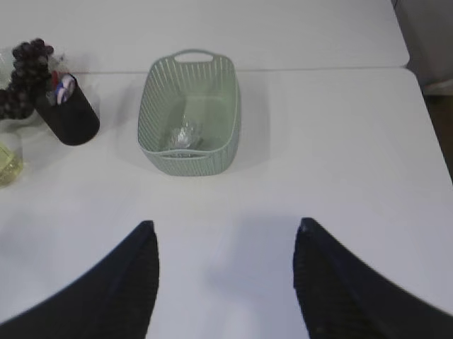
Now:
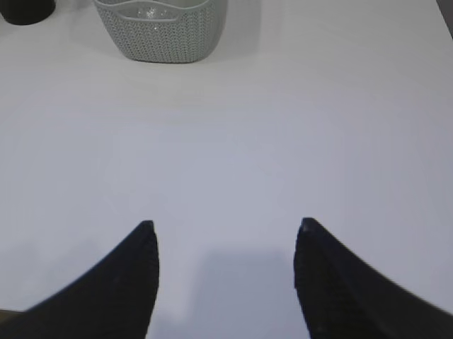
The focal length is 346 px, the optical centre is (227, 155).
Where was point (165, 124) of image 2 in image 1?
[201, 236]
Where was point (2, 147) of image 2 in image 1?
[79, 267]
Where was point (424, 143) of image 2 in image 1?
[410, 242]
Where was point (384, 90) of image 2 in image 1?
[376, 190]
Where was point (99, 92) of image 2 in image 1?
[146, 209]
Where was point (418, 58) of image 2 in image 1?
[404, 155]
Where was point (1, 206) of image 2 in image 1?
hidden
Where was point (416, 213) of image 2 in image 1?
hidden
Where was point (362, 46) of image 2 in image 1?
[356, 146]
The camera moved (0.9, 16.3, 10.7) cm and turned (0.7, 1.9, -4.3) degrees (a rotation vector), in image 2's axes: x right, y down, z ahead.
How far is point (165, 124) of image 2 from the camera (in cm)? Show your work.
In image 1: (201, 236)
Lens distortion: small
Corrected for the turn = (201, 236) rotated by (-0.7, -1.9, 4.3) degrees = (183, 238)
Parallax in y = 238 − 124 = 114 px
Pixels from centre = 238 − 155 = 83 px
Depth = (focal length × move down − pixels from centre × move ahead) / parallax = (346 × 16.3 − 83 × 10.7) / 114 = (5639.8 − 888.1) / 114 = 4751.7 / 114 = 41.7 cm
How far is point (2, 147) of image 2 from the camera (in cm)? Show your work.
In image 1: (79, 267)
Lens distortion: small
Corrected for the turn = (79, 267) rotated by (-0.7, -1.9, 4.3) degrees = (56, 261)
Parallax in y = 261 − 147 = 114 px
Pixels from centre = 261 − 155 = 106 px
Depth = (focal length × move down − pixels from centre × move ahead) / parallax = (346 × 16.3 − 106 × 10.7) / 114 = (5639.8 − 1134.2) / 114 = 4505.6 / 114 = 39.5 cm
